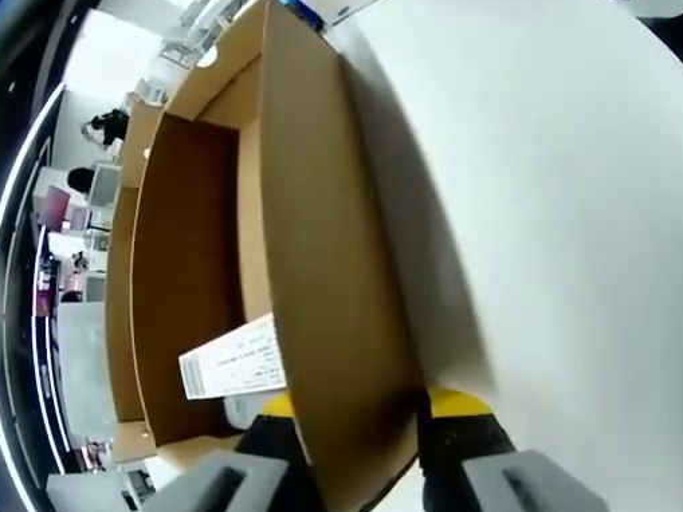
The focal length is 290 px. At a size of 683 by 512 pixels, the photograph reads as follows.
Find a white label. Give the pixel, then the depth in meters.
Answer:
(231, 359), 0.116 meters

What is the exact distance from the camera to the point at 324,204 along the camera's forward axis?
0.353ft

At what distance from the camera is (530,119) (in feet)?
0.383

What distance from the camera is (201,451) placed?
0.124 meters

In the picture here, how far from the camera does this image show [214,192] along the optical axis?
0.245 metres

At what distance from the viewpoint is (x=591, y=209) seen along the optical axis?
9.5 centimetres

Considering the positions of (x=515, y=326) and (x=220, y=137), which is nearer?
(x=515, y=326)

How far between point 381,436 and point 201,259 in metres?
0.193

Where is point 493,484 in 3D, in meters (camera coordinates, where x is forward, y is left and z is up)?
(0.042, -0.034, -0.053)

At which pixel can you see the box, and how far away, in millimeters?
(324, 290), 91 millimeters

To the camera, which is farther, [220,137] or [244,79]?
[220,137]

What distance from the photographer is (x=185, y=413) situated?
0.155 meters

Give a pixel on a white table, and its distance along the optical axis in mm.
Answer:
[565,248], 102 mm

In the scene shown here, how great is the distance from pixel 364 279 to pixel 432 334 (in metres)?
0.049

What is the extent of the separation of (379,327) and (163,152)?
0.779ft

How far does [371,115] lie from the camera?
0.177 metres

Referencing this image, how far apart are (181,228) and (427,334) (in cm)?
20.1

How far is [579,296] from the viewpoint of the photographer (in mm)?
95

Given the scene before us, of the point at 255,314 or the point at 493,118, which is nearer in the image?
the point at 493,118

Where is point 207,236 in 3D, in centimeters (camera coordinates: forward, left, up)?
(22.7, 11.7, 1.7)
